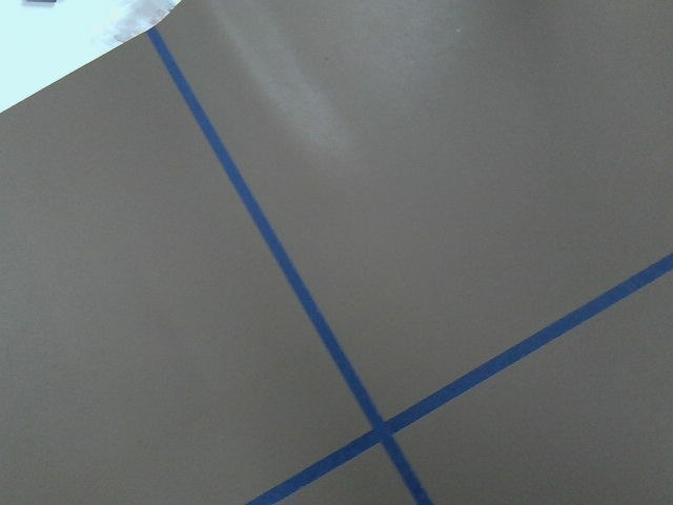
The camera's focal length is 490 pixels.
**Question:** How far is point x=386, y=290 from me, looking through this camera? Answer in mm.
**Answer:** 377mm

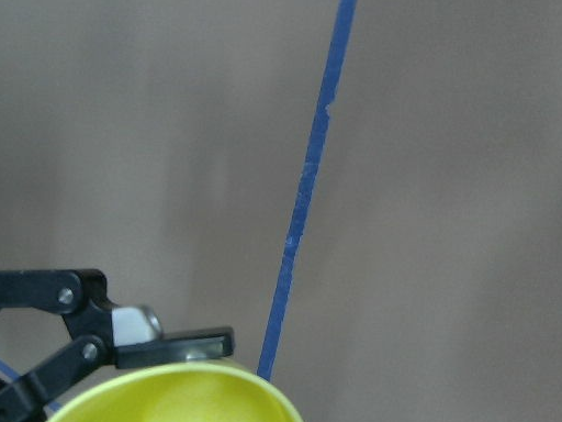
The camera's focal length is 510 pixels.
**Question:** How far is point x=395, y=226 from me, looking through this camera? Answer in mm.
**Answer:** 274mm

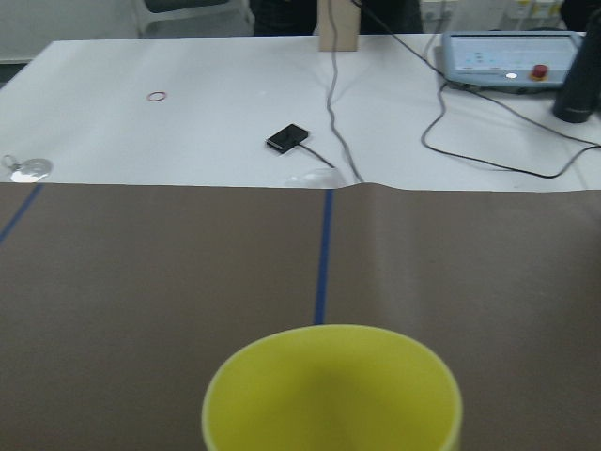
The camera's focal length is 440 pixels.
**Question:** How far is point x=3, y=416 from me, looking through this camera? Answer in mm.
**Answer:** 398mm

